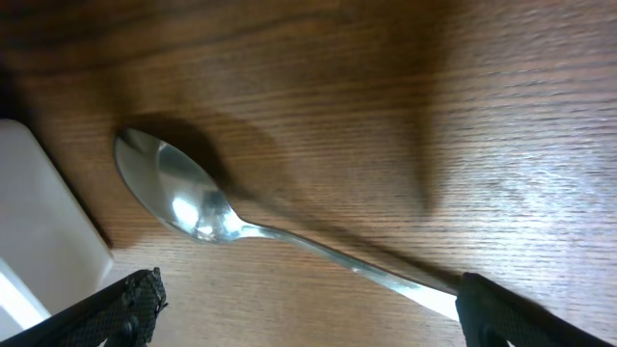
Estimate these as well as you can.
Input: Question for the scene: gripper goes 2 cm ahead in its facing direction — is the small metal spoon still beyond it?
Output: Yes.
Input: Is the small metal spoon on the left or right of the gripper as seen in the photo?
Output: Confirmed: left.
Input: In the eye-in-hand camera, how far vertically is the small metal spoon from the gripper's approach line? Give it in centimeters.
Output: 1.6 cm up.
